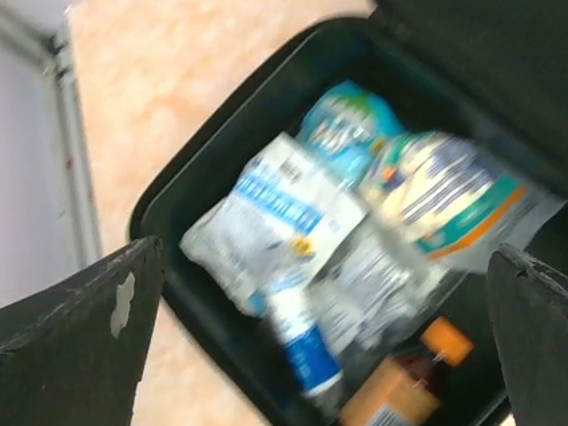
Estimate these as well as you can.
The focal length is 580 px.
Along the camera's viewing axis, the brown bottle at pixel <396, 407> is 0.349 m out.
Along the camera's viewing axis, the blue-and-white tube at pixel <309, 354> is 0.373 m out.
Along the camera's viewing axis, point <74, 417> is 0.102 m out.
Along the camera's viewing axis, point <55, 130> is 0.583 m out.
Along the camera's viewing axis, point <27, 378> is 0.087 m out.
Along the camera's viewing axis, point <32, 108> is 0.582 m out.
